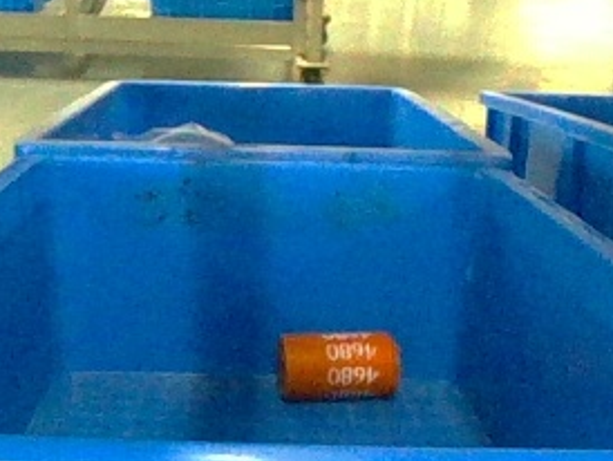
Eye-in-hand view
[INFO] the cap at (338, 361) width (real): 4.5 cm
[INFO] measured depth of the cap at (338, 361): 60.0 cm
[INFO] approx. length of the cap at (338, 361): 8.2 cm
